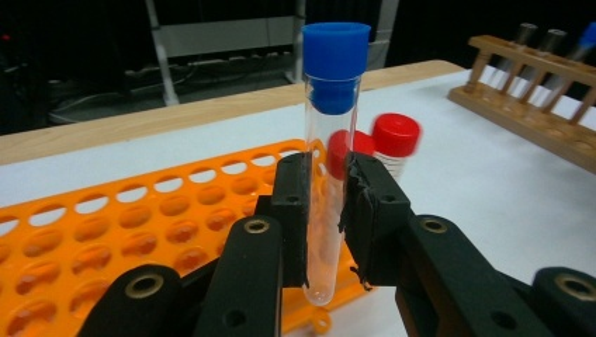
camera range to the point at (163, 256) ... 6.2 inches.
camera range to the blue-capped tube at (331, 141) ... 2.8 inches.
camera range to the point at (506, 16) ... 38.5 inches.
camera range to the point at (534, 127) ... 14.0 inches.
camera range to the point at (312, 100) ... 2.7 inches.
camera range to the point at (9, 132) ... 43.5 inches.
